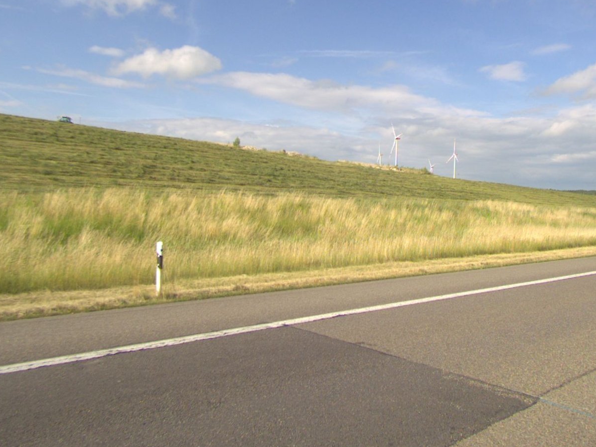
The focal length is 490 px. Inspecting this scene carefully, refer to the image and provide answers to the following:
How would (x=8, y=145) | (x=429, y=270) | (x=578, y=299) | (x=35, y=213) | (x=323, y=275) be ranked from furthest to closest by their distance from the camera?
(x=8, y=145), (x=35, y=213), (x=429, y=270), (x=323, y=275), (x=578, y=299)

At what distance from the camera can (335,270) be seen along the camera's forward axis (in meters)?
14.2

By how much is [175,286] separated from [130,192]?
1948 centimetres

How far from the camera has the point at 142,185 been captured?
33.3 m

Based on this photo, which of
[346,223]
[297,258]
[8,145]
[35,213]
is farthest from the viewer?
[8,145]

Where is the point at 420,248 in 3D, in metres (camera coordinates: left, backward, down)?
(-4.68, -18.48, 0.93)

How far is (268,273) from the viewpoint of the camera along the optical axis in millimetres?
13432

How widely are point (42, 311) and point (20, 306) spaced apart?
1.21 feet

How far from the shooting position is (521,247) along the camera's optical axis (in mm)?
22358

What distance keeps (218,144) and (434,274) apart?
70443 mm

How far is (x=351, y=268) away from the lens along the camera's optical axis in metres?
14.7

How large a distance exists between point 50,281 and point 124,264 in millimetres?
1598

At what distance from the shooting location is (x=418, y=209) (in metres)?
35.8

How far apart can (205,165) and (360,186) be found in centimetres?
1715

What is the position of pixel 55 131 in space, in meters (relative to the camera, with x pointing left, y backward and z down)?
(26.41, -55.88, -9.67)

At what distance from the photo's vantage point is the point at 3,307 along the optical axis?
8.51 m

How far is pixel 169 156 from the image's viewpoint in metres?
51.3

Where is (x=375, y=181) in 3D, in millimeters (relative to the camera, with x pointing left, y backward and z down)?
(-10135, -63891, -5370)

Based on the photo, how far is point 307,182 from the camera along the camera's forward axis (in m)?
49.2

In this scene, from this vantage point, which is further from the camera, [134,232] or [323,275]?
[134,232]

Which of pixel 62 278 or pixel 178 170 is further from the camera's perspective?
pixel 178 170

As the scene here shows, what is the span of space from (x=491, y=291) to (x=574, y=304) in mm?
1823

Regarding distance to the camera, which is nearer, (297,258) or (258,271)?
(258,271)
